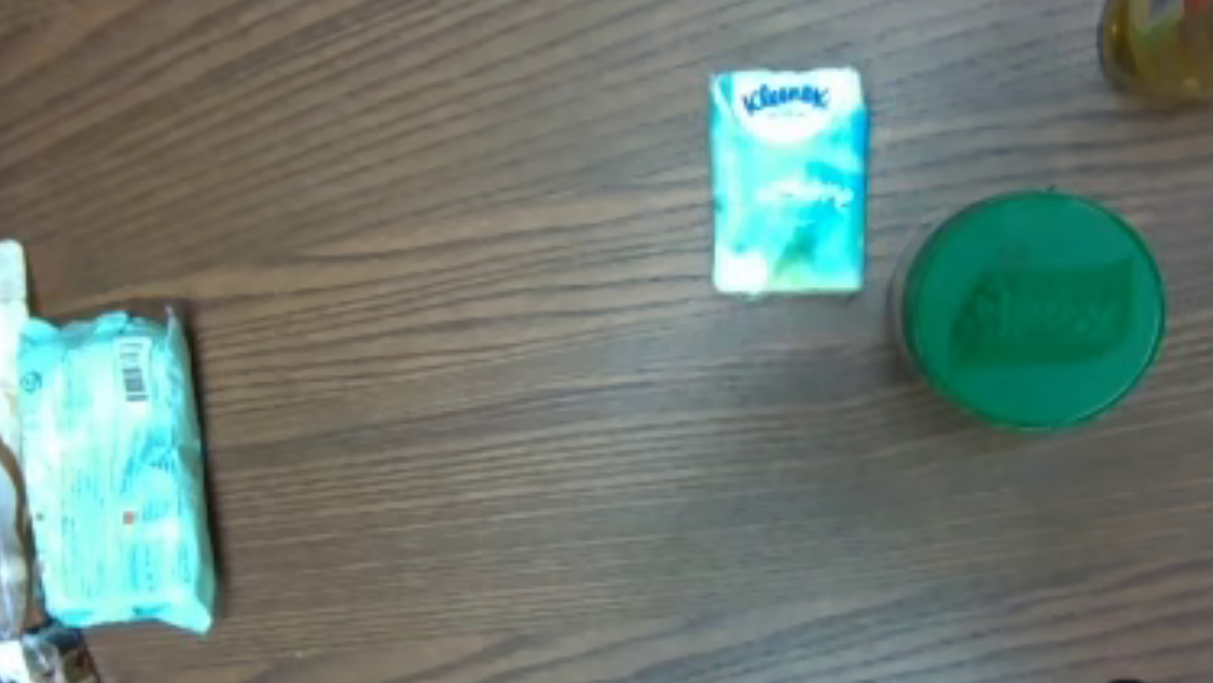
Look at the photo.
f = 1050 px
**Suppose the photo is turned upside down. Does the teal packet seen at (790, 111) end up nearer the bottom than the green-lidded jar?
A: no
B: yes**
B

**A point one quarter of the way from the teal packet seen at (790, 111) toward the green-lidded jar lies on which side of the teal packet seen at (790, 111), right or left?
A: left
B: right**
B

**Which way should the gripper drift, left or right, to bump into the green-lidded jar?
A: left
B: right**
B

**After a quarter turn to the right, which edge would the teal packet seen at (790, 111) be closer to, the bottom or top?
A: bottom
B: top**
A

